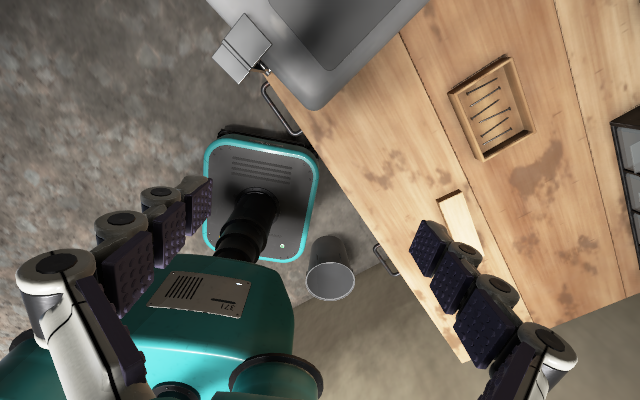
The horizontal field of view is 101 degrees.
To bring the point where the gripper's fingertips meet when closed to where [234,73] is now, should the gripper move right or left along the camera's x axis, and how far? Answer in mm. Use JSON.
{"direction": "left", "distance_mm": 77}

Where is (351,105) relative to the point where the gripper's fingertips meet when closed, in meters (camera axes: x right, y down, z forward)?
(0.052, -0.162, 0.277)

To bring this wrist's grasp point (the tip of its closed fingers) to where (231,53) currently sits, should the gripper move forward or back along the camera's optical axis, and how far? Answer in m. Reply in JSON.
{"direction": "forward", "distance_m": 0.087}

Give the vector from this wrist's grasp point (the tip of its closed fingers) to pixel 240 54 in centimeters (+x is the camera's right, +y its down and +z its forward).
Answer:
(-6.9, -13.8, 8.4)

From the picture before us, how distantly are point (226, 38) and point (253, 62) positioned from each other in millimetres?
28

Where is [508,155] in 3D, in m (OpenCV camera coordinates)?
(0.331, -0.078, 0.464)

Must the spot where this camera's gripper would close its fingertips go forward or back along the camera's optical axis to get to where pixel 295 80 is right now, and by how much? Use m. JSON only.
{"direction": "forward", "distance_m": 0.097}

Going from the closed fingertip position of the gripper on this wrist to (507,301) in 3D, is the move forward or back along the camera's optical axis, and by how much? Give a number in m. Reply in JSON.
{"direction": "back", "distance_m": 0.051}

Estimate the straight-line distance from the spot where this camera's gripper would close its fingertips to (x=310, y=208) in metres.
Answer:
1.00

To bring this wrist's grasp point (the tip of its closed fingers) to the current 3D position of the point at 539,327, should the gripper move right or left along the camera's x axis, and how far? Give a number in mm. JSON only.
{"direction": "right", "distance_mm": 74}

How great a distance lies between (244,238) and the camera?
0.83m

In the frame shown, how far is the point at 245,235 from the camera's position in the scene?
0.83m

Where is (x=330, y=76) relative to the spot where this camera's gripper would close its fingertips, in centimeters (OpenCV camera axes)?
(1.1, -12.4, 9.6)

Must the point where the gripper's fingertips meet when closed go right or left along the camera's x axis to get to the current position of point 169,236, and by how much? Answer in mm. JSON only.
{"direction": "left", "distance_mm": 56}

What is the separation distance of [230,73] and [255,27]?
1.76 inches

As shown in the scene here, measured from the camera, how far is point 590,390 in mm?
701

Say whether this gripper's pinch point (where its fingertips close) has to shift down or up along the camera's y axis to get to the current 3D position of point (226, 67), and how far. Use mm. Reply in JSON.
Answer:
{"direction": "up", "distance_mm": 130}

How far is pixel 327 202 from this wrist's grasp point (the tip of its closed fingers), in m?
1.25

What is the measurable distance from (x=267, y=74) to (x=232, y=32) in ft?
0.29

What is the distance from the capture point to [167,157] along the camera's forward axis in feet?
4.23
